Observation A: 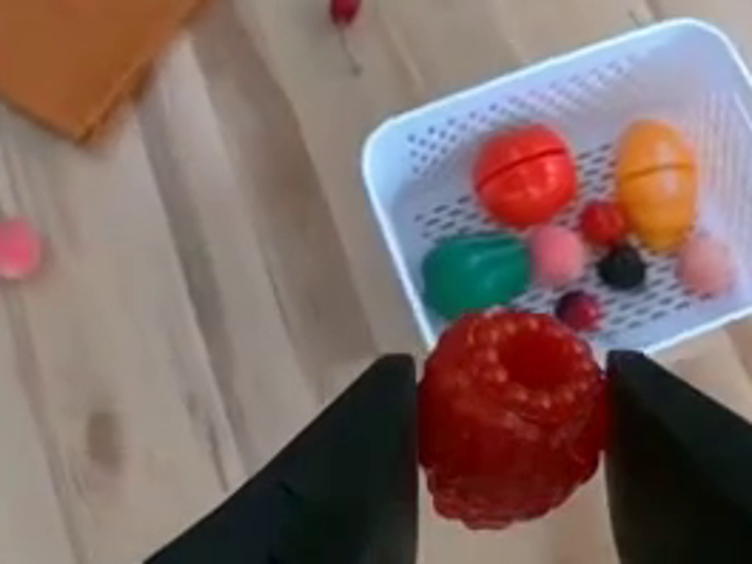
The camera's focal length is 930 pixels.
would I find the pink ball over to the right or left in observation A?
right
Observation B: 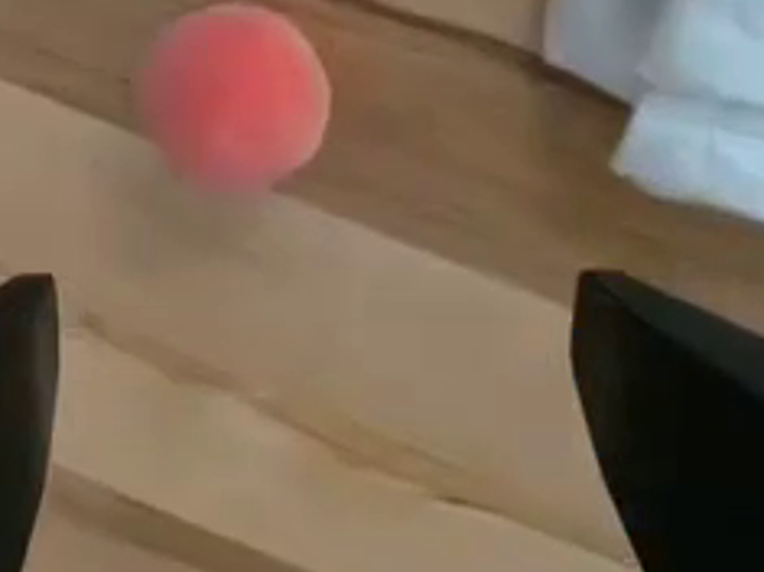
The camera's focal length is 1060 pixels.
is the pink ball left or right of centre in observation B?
left
